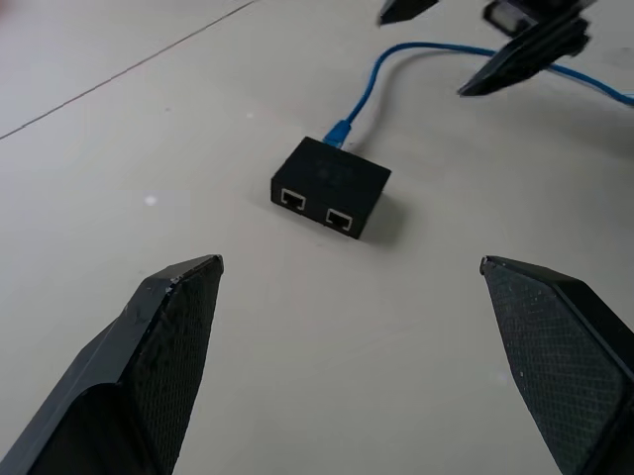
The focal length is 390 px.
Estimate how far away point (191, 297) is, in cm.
8.0
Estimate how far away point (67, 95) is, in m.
0.251
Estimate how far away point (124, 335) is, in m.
0.063
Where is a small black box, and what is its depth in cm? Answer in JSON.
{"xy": [324, 183], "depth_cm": 20.4}
